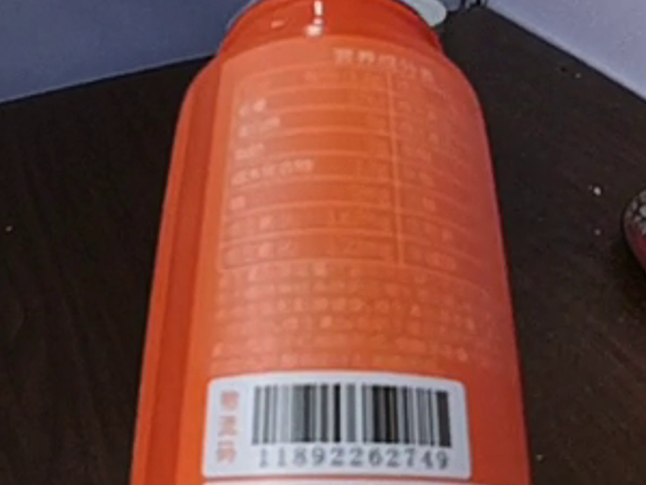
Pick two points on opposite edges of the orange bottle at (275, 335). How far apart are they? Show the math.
Physical size ≈ 4.6 cm
Opposite edges: (147, 335), (513, 335)
Apparent size = 513 - 147 = 366 px
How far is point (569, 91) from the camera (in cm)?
70.1
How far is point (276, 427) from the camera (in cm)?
7.0
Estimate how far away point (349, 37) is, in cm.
10.4
